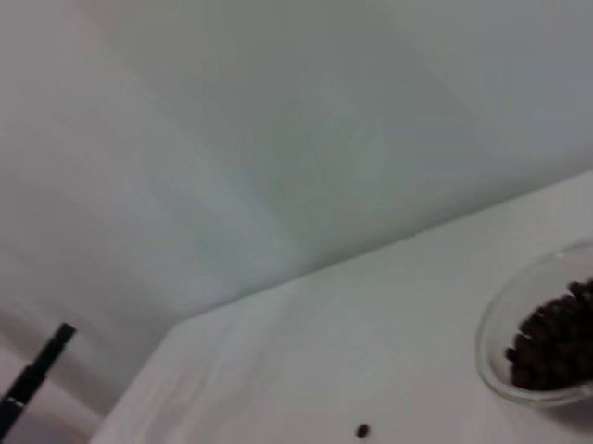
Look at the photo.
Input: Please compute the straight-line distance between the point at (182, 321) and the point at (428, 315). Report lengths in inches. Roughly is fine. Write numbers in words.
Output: Twenty-three inches
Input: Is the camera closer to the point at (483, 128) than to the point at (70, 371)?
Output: Yep
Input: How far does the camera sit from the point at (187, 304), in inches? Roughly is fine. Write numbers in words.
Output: Thirty-five inches
